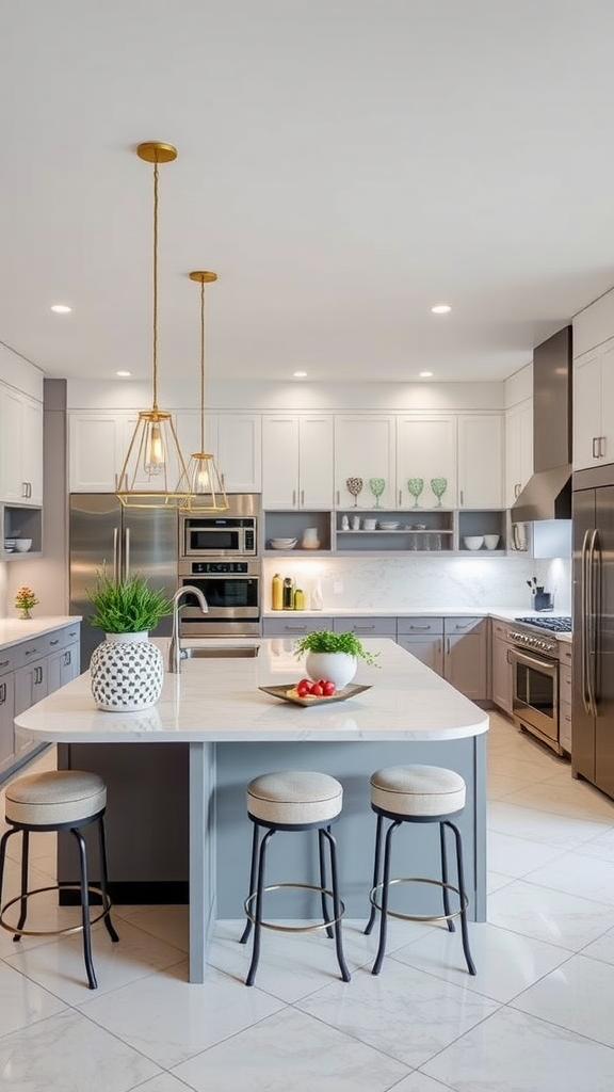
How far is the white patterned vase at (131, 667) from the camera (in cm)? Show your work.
Edge pixels: (126, 633), (126, 712)
True size ~ 26.9 cm
Size in the image = 712 - 633 = 79 px
Focal length ~ 820 px
Depth = focal length * true size / size in the image = 820 * 26.9 / 79 = 279.2 cm
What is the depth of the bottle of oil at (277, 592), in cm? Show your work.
Edge pixels: (277, 573), (277, 611)
True size ~ 32.5 cm
Size in the image = 611 - 573 = 38 px
Depth = focal length * true size / size in the image = 820 * 32.5 / 38 = 701.3 cm
